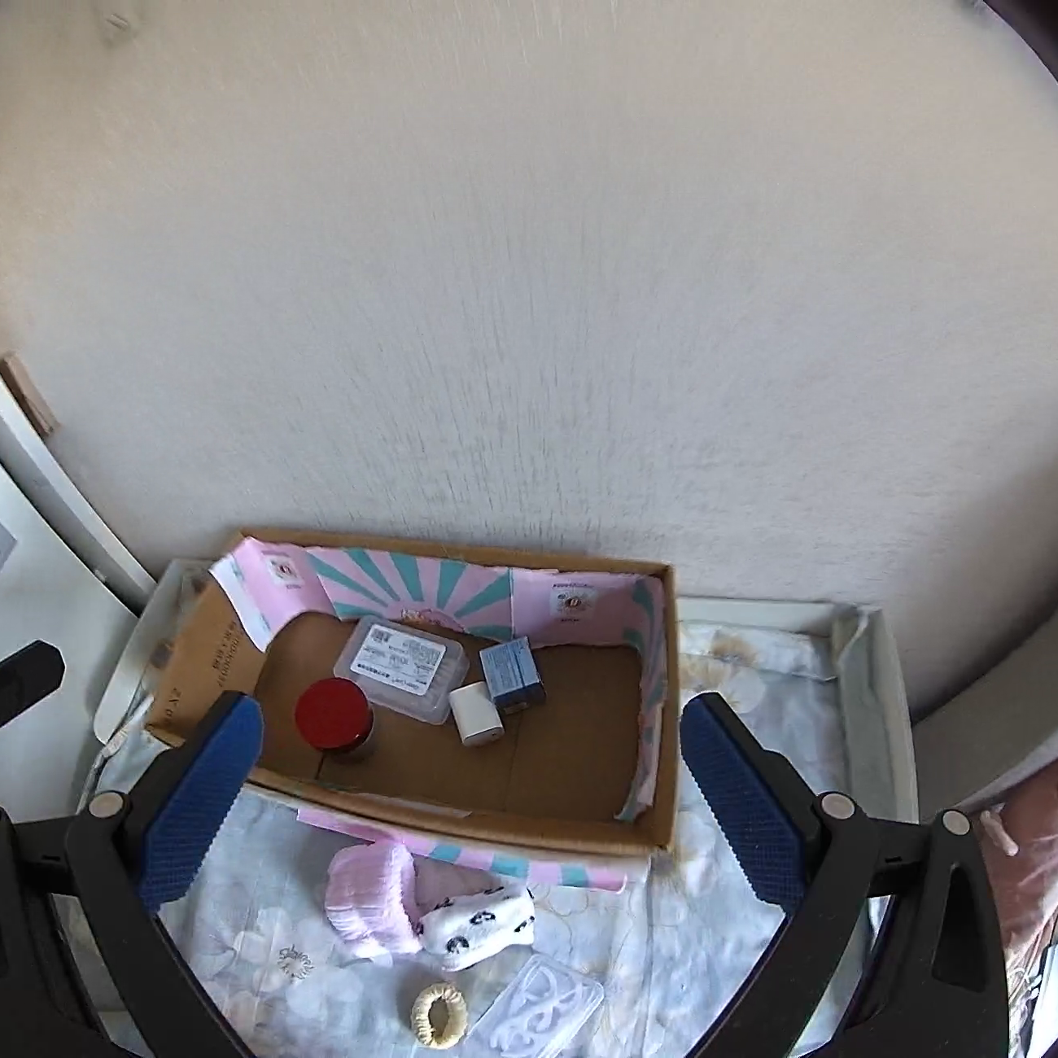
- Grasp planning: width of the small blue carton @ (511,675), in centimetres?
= 3.6
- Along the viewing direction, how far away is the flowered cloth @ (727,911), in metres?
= 0.231
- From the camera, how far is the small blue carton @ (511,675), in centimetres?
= 32.8
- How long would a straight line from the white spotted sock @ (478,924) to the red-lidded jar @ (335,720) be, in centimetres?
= 16.3
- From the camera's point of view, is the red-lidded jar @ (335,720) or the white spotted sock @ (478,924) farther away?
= red-lidded jar
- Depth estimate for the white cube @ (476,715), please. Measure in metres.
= 0.327
